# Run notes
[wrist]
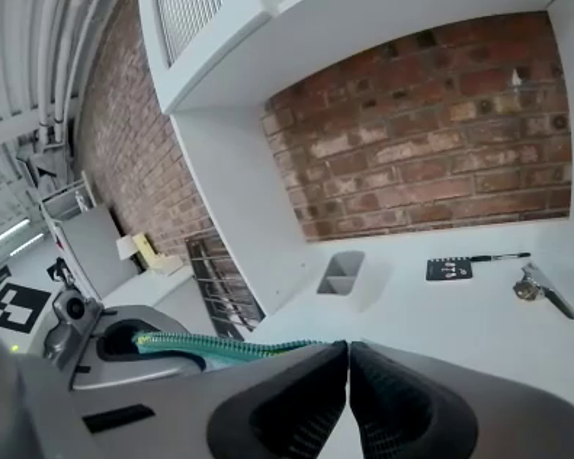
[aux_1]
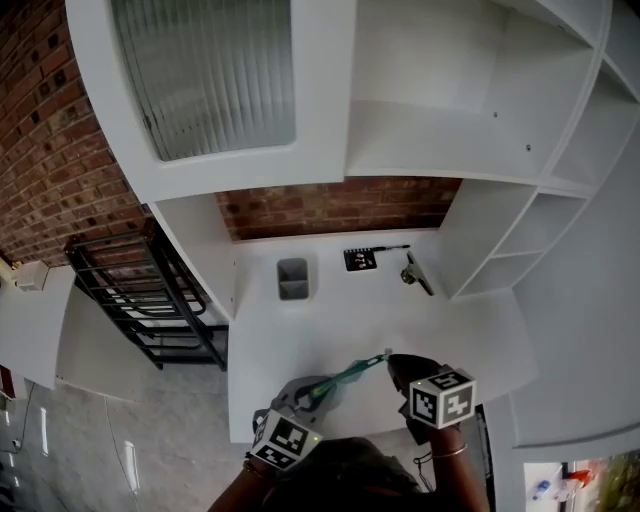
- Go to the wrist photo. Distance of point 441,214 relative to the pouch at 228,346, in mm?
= 553
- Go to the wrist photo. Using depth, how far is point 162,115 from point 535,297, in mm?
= 1455
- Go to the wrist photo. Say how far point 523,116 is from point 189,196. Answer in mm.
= 1297
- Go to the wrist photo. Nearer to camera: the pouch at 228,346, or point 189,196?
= pouch at 228,346
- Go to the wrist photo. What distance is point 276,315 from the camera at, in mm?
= 544
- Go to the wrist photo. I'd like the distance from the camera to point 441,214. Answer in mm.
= 470
